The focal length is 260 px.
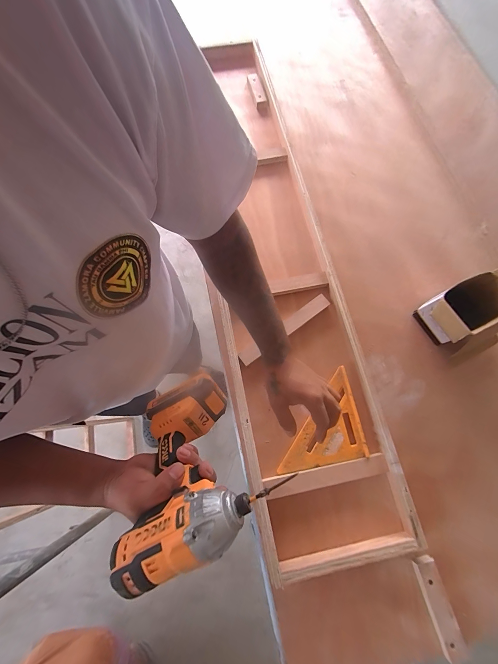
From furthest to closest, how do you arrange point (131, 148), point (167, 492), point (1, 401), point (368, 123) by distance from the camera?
1. point (368, 123)
2. point (167, 492)
3. point (1, 401)
4. point (131, 148)

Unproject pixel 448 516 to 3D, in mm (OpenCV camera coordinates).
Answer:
(383, 355, 504)

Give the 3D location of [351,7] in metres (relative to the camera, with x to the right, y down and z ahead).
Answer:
(0.391, -1.235, 0.998)

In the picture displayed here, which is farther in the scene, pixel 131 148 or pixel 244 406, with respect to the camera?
pixel 244 406

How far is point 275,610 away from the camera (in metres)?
0.461

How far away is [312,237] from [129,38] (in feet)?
1.833

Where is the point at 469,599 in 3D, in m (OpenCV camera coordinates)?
(0.381, 0.462, 0.453)

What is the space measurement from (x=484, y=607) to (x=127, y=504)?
62.4cm

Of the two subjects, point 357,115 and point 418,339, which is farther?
point 357,115

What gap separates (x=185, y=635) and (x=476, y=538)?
128.5 centimetres

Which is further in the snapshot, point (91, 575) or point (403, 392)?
point (91, 575)

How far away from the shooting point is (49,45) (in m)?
0.126

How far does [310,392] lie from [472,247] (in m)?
0.626

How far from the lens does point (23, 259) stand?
167mm

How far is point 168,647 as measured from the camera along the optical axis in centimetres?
109.4

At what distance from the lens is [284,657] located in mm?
449

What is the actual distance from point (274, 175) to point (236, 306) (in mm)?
508

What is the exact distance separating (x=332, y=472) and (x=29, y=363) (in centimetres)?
51.5

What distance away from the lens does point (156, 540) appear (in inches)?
9.85

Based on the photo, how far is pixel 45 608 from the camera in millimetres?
1181

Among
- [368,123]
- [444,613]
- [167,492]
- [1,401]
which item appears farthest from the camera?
[368,123]

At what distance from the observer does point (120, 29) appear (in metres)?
0.140

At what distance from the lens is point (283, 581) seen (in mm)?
439
